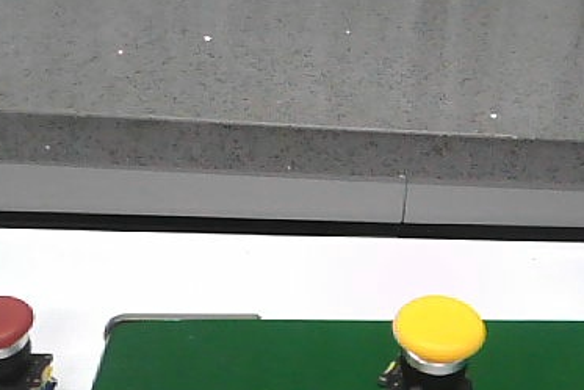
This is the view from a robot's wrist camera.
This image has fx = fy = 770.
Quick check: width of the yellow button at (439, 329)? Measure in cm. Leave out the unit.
3.8
